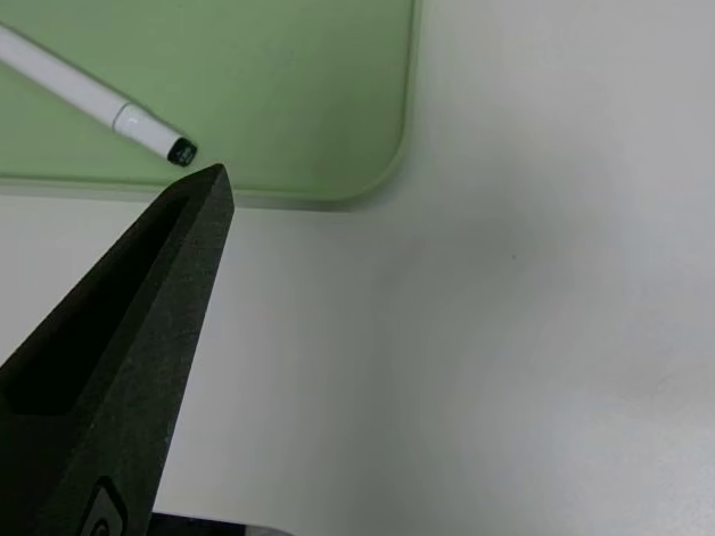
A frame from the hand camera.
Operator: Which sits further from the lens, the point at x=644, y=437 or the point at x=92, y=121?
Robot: the point at x=92, y=121
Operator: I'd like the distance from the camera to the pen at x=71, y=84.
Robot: 36.4 cm
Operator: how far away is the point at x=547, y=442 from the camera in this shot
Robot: 30.5 cm
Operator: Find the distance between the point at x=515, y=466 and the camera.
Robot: 30.8 cm
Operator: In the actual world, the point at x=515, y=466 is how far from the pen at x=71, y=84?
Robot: 26.9 cm
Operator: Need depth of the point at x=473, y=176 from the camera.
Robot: 32.4 cm
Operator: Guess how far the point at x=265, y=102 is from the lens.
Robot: 35.2 cm
